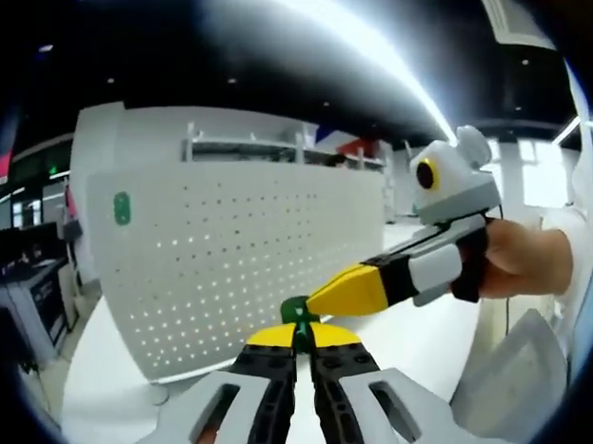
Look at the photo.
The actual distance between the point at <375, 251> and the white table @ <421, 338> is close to 31.5 centimeters.
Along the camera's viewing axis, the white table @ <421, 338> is 32.5 centimeters out.
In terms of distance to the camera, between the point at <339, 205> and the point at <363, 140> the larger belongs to the point at <363, 140>.
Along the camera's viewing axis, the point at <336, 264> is 47.8 centimeters out.
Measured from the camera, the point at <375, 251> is 59.4 centimeters away.
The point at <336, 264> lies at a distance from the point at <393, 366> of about 27.6 centimeters.
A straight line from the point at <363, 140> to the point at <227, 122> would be 324.2 centimeters long.
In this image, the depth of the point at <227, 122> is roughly 266.3 centimeters.
